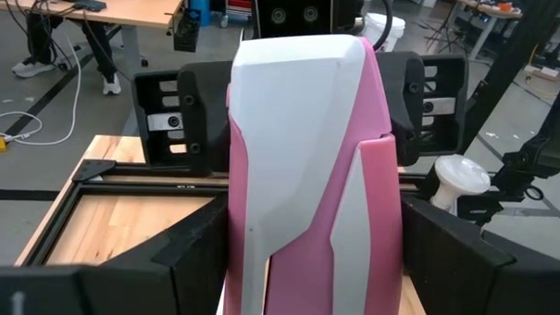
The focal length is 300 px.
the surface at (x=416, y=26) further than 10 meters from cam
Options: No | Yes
No

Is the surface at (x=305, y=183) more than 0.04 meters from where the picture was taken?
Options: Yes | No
Yes

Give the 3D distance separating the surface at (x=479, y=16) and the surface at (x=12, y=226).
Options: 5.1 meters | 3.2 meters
5.1 meters

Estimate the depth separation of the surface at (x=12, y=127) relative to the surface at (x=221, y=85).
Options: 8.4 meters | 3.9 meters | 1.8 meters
1.8 meters

